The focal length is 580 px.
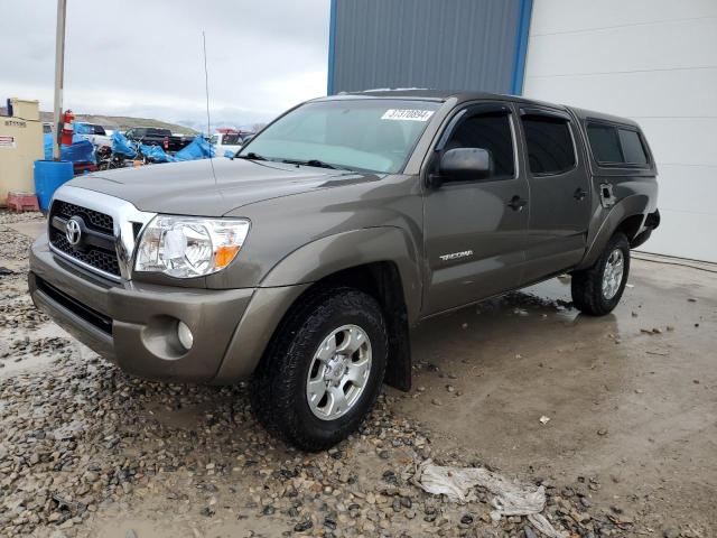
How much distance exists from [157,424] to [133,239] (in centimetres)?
113

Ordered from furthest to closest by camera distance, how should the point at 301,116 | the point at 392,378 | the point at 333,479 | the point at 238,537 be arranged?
the point at 301,116
the point at 392,378
the point at 333,479
the point at 238,537

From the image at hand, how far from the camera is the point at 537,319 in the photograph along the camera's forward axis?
5207 millimetres

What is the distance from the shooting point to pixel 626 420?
11.0 ft

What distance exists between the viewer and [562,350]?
446cm

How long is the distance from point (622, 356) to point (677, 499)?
6.19 feet

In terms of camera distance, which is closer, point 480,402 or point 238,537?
point 238,537

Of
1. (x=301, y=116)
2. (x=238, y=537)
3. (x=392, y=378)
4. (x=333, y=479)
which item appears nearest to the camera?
(x=238, y=537)

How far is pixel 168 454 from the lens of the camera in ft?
9.03

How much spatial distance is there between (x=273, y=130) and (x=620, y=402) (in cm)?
287

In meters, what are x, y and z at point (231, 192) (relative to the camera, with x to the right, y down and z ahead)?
(-0.56, -0.34, 2.58)

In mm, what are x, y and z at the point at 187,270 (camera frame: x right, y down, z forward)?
(-679, 7, 2311)

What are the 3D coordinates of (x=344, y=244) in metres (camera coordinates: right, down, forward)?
(-0.06, -0.11, 2.61)

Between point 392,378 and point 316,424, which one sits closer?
point 316,424

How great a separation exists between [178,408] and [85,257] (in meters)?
0.99

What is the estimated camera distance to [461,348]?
4375 millimetres

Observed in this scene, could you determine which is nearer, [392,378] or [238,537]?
[238,537]

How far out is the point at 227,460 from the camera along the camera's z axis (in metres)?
2.75

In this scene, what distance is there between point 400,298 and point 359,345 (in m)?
0.37

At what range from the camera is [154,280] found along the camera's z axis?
2.34 meters

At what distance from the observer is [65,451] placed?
2.73 meters

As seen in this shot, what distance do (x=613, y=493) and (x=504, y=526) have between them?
61 centimetres

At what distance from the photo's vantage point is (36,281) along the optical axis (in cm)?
309
